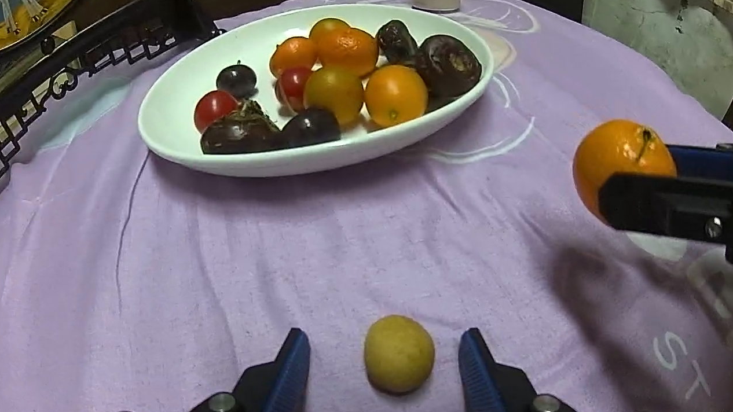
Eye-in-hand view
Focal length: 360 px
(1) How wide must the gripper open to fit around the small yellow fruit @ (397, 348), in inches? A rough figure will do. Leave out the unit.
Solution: 1
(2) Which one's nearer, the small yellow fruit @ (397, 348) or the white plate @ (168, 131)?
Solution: small yellow fruit
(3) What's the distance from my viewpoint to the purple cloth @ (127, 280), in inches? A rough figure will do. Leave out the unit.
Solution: 6
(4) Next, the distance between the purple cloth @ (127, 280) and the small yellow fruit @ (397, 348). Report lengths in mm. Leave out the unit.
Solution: 140
